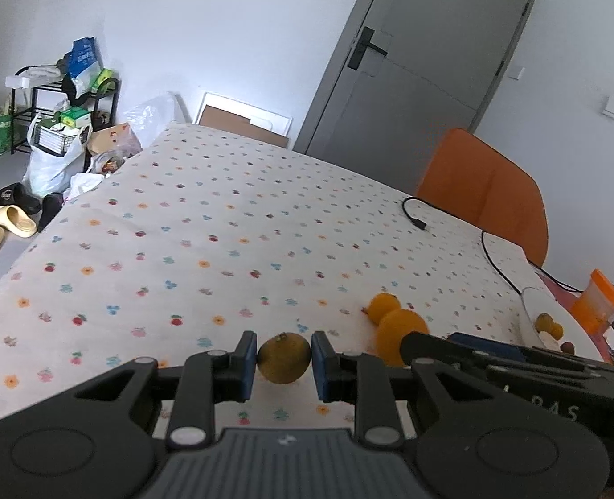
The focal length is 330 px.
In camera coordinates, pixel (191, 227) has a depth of 250 millimetres.
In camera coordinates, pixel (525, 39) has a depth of 1241 millimetres.
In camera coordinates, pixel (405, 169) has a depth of 1748 millimetres.
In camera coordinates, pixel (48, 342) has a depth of 125 millimetres.
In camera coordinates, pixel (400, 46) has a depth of 1374 millimetres.
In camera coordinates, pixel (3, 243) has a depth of 896 millimetres.
